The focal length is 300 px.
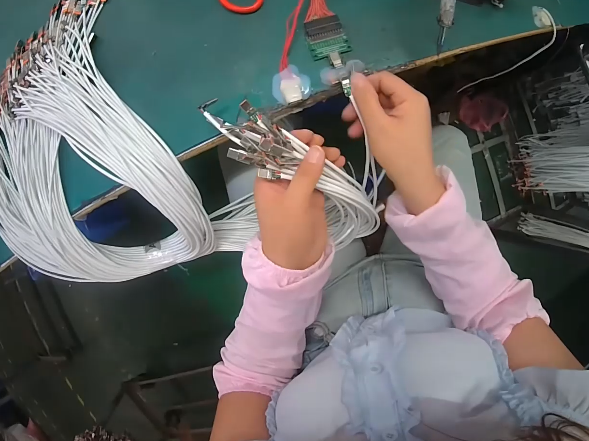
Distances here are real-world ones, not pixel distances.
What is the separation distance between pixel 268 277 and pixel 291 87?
16.3 centimetres

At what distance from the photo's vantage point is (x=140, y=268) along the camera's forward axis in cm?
37.6

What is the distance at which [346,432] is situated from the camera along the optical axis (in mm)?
187

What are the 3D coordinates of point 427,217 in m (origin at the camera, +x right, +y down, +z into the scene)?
(0.114, -0.001, 0.238)

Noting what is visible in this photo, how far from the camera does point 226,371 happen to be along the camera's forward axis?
30.2cm

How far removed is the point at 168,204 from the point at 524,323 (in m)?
0.38

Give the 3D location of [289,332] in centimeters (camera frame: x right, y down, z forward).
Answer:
(-0.5, 11.1, 27.9)

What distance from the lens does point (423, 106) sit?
8.42 inches

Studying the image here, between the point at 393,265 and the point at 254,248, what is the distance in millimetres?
226

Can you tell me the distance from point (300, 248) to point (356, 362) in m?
0.11

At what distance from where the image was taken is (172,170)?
27.2cm

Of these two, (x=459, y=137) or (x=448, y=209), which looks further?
(x=459, y=137)

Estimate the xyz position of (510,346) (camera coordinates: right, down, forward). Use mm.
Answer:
(193, 122, 200)

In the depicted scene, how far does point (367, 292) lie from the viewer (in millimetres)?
362

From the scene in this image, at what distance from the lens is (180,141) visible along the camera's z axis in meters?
0.27

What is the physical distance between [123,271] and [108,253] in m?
0.04

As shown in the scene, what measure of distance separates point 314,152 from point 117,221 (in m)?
1.10

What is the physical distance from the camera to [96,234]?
3.198 feet

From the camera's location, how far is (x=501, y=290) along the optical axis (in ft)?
0.81
